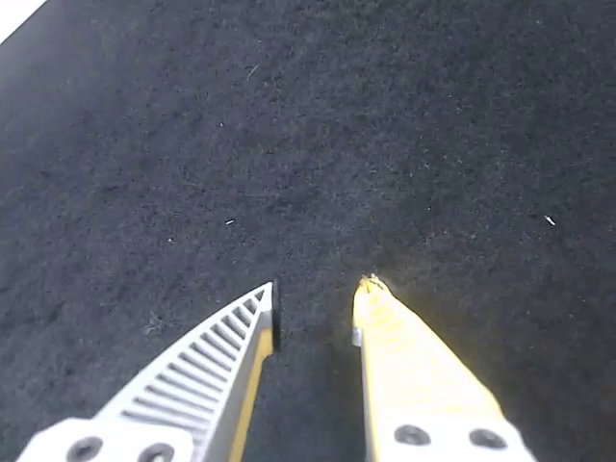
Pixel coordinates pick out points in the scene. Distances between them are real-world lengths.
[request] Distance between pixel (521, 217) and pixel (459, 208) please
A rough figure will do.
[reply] Around 1 inch, point to point.
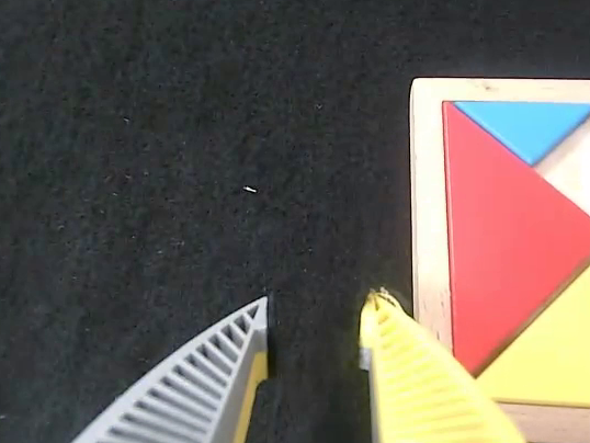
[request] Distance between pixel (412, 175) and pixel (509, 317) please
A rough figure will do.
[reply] Around 2 inches, point to point.
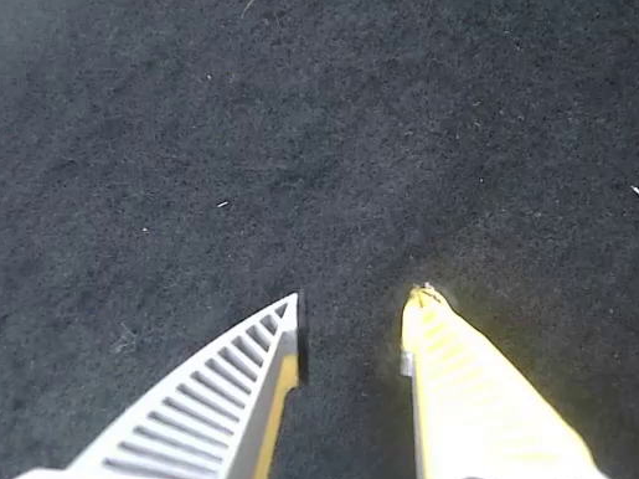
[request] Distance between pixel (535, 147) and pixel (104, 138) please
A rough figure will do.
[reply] Around 5 inches, point to point.
